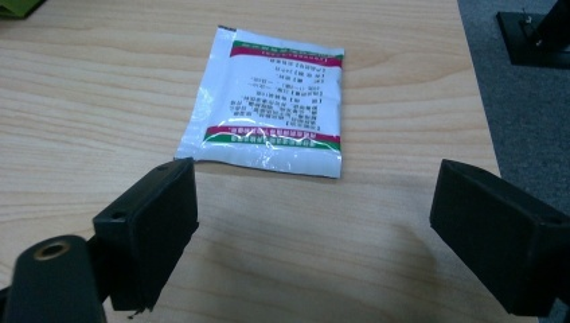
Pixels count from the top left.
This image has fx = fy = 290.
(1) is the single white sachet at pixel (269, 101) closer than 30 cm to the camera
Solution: yes
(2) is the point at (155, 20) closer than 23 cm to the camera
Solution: yes
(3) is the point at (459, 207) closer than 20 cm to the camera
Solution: yes
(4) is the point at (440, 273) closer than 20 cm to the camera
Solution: yes
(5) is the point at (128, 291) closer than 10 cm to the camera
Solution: yes
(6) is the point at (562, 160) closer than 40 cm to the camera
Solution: no
